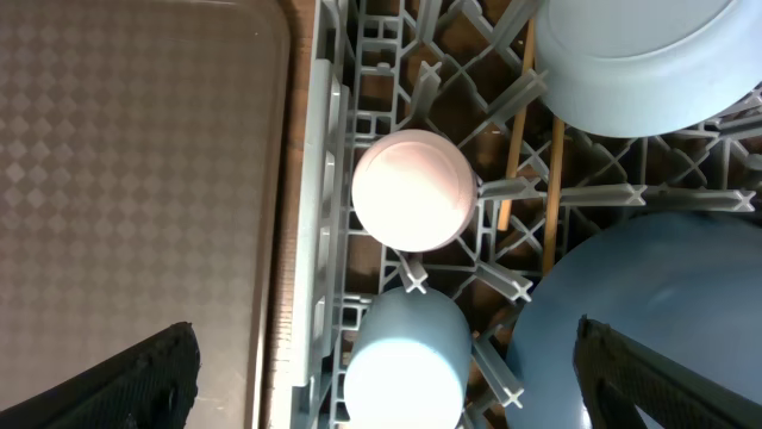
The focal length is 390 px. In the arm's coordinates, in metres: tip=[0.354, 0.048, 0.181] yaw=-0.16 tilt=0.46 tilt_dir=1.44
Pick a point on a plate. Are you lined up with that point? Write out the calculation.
Plate: pixel (643, 322)
Where the gripper would land: (382, 271)
Error right in the image ≈ 0.125 m
Error up in the image ≈ -0.013 m
Image right, in the arm's axes = (cos(yaw), sin(yaw)) = (cos(-0.16), sin(-0.16)) = (0.987, -0.159)
Image up, in the arm's axes = (-sin(yaw), cos(yaw)) = (0.159, 0.987)
Move = error right * image right + error up * image up = 0.125 * (0.987, -0.159) + (-0.013) * (0.159, 0.987) = (0.121, -0.033) m
Goal = tip + move = (0.354, 0.048) + (0.121, -0.033) = (0.475, 0.015) m
Length of the move = sqrt(0.121^2 + (-0.033)^2) = 0.125 m
Lined up (within 0.02 m)? 0.125 >= 0.02, so no
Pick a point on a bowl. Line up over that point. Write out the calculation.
Bowl: pixel (643, 60)
Where the gripper would land: (382, 271)
Error right in the image ≈ 0.119 m
Error up in the image ≈ 0.107 m
Image right, in the arm's axes = (cos(yaw), sin(yaw)) = (cos(-0.16), sin(-0.16)) = (0.987, -0.159)
Image up, in the arm's axes = (-sin(yaw), cos(yaw)) = (0.159, 0.987)
Move = error right * image right + error up * image up = 0.119 * (0.987, -0.159) + 0.107 * (0.159, 0.987) = (0.134, 0.087) m
Goal = tip + move = (0.354, 0.048) + (0.134, 0.087) = (0.488, 0.135) m
Length of the move = sqrt(0.134^2 + 0.087^2) = 0.160 m
Lined up before the move (within 0.02 m)? 0.160 >= 0.02, so no
